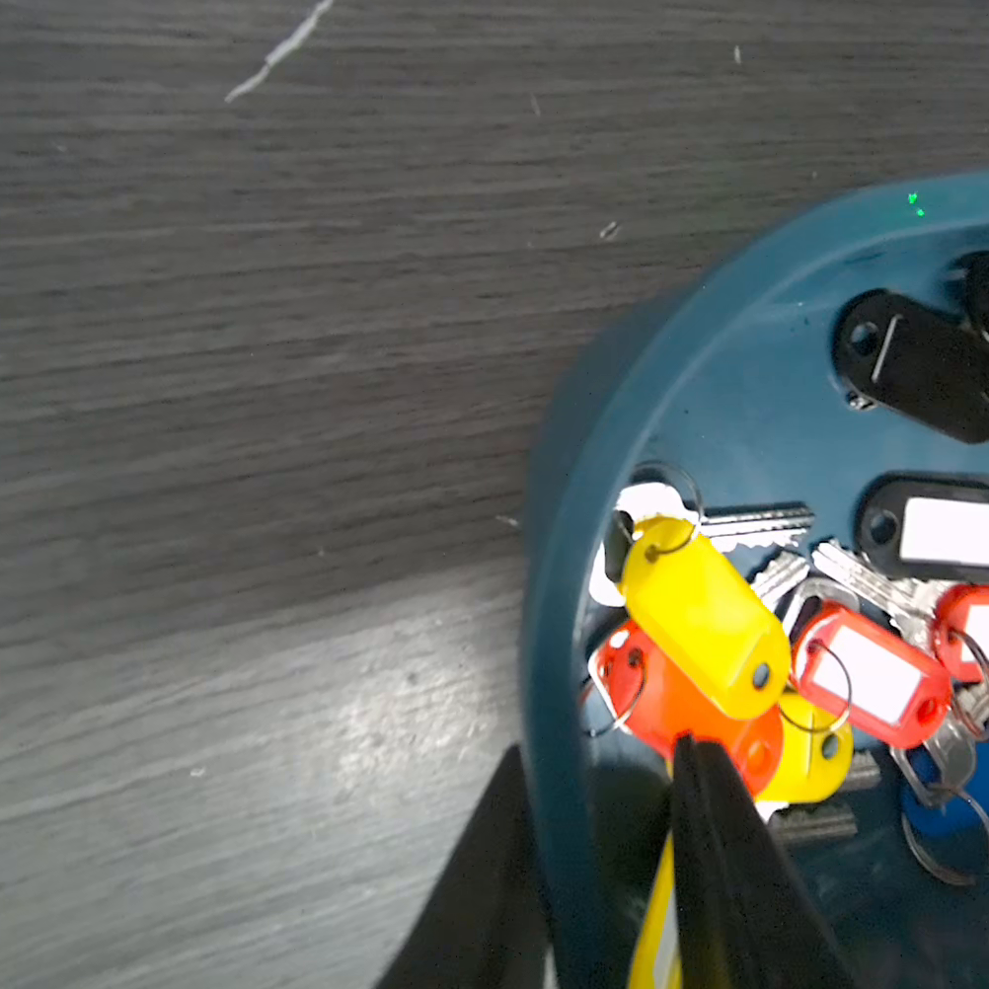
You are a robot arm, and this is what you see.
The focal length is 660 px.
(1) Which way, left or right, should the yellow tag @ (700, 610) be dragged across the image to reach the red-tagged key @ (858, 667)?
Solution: Right
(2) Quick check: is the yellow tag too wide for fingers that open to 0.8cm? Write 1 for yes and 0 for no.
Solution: 1
